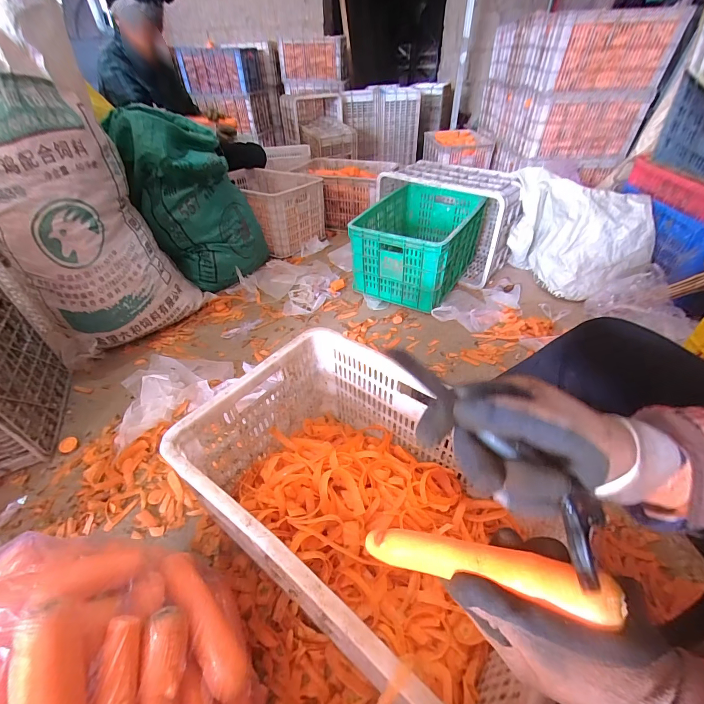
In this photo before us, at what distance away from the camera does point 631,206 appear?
1.069 m

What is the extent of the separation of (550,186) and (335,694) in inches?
55.87

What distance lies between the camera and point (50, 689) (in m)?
0.312

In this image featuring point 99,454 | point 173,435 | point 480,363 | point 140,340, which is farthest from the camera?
point 140,340

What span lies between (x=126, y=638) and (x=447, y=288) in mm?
1222

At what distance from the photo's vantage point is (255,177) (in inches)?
68.51

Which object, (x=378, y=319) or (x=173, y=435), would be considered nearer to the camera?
(x=173, y=435)

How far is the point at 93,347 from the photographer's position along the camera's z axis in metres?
0.969

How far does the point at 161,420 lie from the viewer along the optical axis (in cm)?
79.9

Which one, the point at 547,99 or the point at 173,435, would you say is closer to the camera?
the point at 173,435

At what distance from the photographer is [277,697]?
1.553 ft

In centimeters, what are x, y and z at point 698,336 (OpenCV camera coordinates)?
(79.2, -3.4, 76.0)

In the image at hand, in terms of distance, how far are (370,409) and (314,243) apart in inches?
44.50

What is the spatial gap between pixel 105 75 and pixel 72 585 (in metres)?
1.753

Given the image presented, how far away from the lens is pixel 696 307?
1024 mm

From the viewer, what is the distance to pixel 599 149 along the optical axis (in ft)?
5.241

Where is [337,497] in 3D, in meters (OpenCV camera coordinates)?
(-0.025, 0.252, 0.573)

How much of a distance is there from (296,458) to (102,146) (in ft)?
3.156

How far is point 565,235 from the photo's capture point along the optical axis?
1.129 meters

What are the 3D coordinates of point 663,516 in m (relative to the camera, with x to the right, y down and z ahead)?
(0.239, 0.126, 0.256)

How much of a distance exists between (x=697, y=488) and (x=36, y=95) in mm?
1303

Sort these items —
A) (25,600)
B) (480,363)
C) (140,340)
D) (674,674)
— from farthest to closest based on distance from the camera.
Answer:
(140,340)
(480,363)
(25,600)
(674,674)

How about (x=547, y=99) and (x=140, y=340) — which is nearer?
(x=140, y=340)
